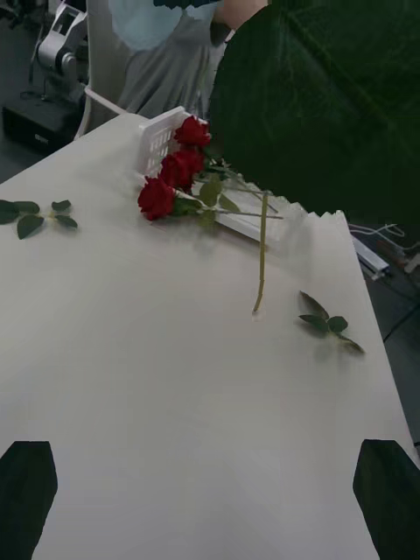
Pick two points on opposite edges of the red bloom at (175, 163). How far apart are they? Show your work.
Physical size ≈ 6.6 cm
Endpoints: (165, 157), (193, 174)
Size in the image = √((193 − 165)² + (174 − 157)²) = 33 px
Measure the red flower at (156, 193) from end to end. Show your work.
Physical size ≈ 7.0 cm
Endpoints: (156, 178), (156, 218)
Size in the image = 218 − 178 = 40 px
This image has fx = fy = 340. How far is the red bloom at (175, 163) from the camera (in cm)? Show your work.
Depth = focal length × physical size / size in the image = 340 × 6.6 / 33 = 68.0 cm
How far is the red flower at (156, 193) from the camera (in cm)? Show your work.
Depth = focal length × physical size / size in the image = 340 × 7.0 / 40 = 59.5 cm
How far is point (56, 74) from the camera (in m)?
1.887
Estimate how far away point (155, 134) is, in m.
0.719
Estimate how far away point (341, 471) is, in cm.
40.2
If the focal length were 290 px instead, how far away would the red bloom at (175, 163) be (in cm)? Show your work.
Depth = focal length × physical size / size in the image = 290 × 6.6 / 33 = 58.0 cm
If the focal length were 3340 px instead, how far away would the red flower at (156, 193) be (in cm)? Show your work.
Depth = focal length × physical size / size in the image = 3340 × 7.0 / 40 = 584.5 cm
